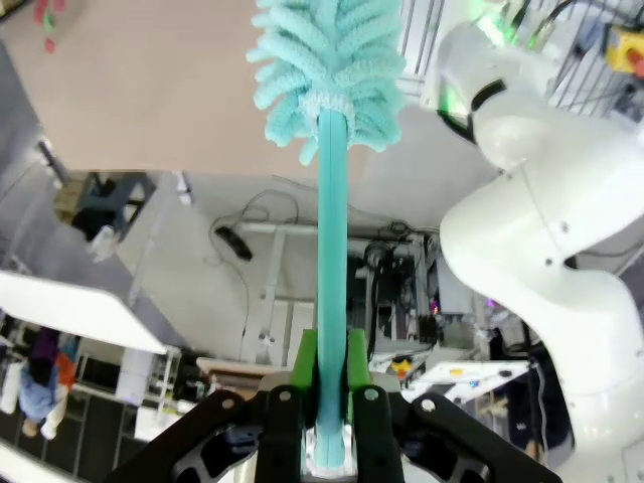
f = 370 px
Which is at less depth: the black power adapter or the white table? white table
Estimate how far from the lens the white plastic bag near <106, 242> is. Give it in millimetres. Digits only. 1540
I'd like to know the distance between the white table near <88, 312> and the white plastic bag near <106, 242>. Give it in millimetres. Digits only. 397
